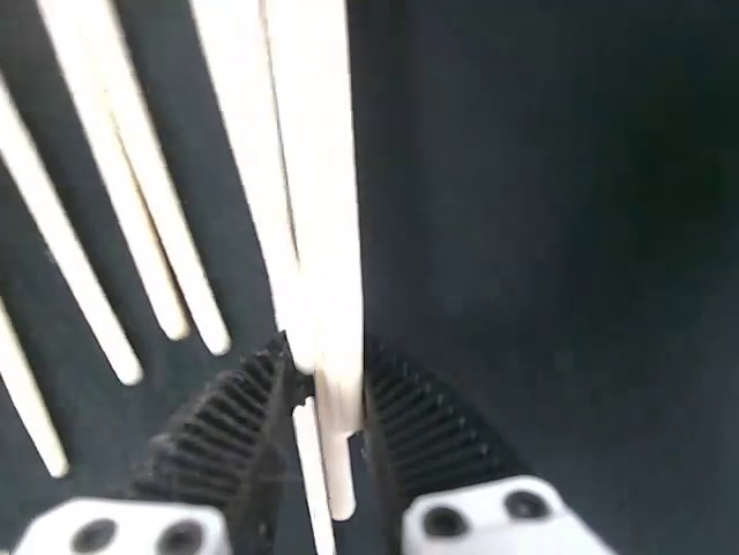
Tell me the distance between the point at 673,187 and the point at 701,220. In cm, please. Answer in a sentence.
Answer:
The point at 673,187 and the point at 701,220 sit about 1.3 cm from each other.
Based on this photo, what's the distance between the point at 225,361 and the point at 723,156 (cm)? Reply in plain English.
Answer:
Straight-line distance, the point at 225,361 to the point at 723,156: 14.0 cm.
Distance of the point at 723,156 from the lens (cm)? Answer in a sentence.
Answer:
As far as I can tell, the point at 723,156 is 13.4 cm from the camera.
Give me the range from the camera to the point at 437,250. In cm, please. Answer in a sentence.
Answer:
The point at 437,250 appears at a camera distance of 13.7 cm.
What's the 3D distance the point at 71,219 to the point at 437,250 (cm)? Answer in a sentence.
Answer:
Taking depth into account, the point at 71,219 and the point at 437,250 are 9.0 cm apart.
How far away from the viewer does the point at 225,361 sit (cm)? Answer in a sentence.
Answer:
The point at 225,361 is at a depth of 14.3 cm.
Camera-to-point at 506,235 range (cm)? Answer in a sentence.
Answer:
The point at 506,235 sits 13.7 cm from the camera.
